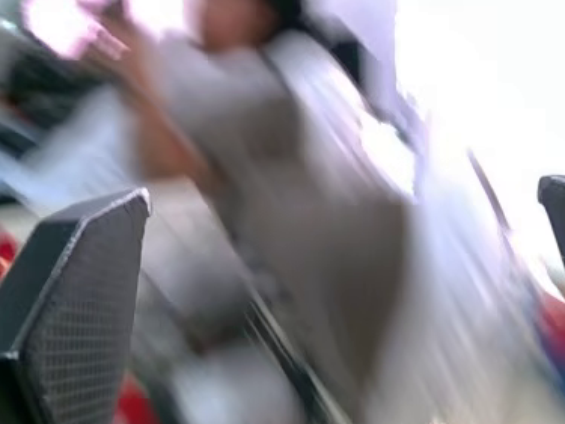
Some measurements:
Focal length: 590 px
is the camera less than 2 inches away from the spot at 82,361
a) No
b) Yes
a)
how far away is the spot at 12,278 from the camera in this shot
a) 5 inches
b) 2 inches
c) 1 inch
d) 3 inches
d)
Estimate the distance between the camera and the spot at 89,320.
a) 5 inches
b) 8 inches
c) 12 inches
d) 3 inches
d)
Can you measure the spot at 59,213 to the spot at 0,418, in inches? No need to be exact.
1 inch
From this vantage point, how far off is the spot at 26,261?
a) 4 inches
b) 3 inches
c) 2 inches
b)
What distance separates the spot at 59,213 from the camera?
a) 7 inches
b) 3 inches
b)
